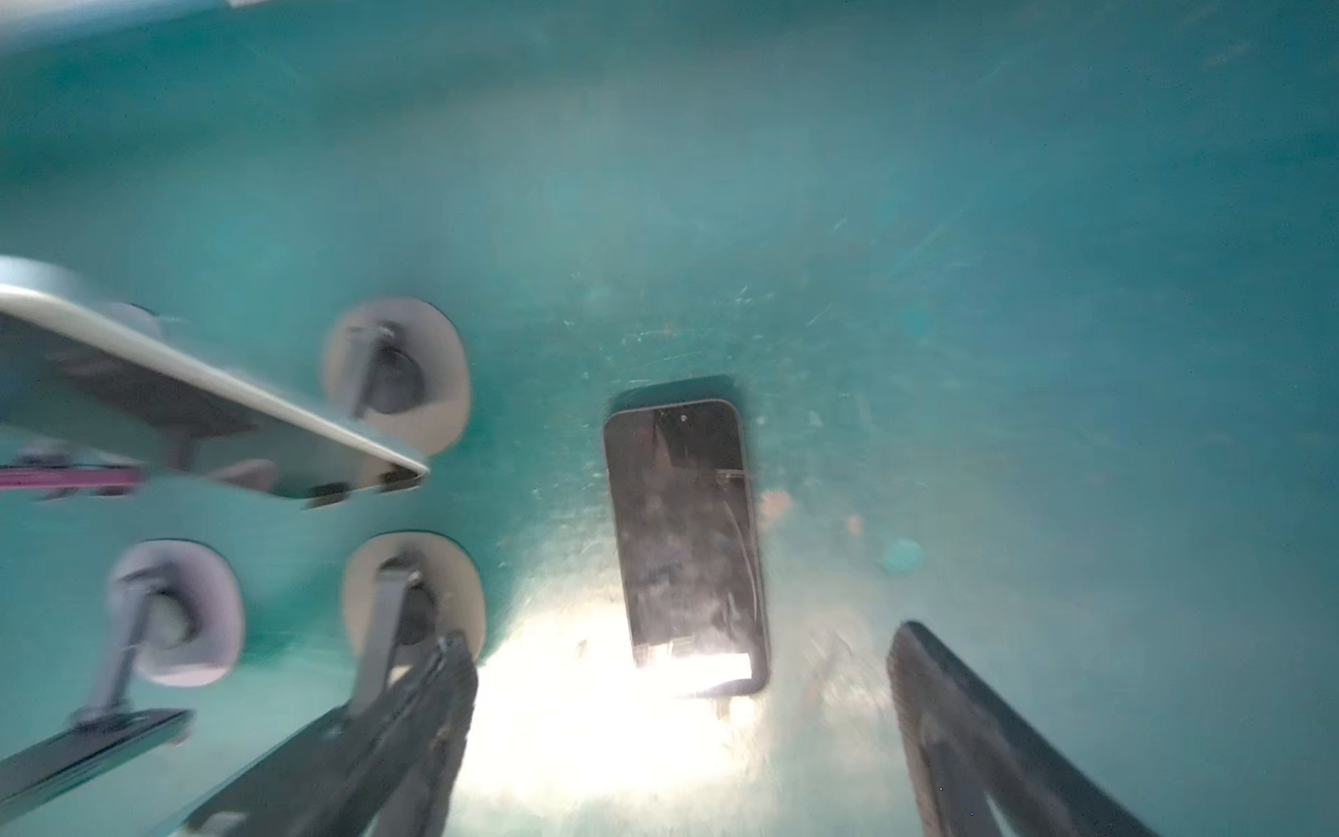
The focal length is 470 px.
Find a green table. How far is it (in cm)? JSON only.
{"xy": [1015, 290], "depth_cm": 22.6}
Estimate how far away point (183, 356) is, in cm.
11.7
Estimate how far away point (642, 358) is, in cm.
24.5
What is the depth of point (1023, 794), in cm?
6.1
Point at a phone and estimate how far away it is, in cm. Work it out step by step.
Position in the image: (684, 536)
Endpoints: (667, 383), (708, 697)
Apparent size = √((708 − 667)² + (697 − 383)²) = 317 px
Real size ≈ 15.8 cm
Depth = focal length × real size / apparent size = 470 × 15.8 / 317 = 23.4 cm
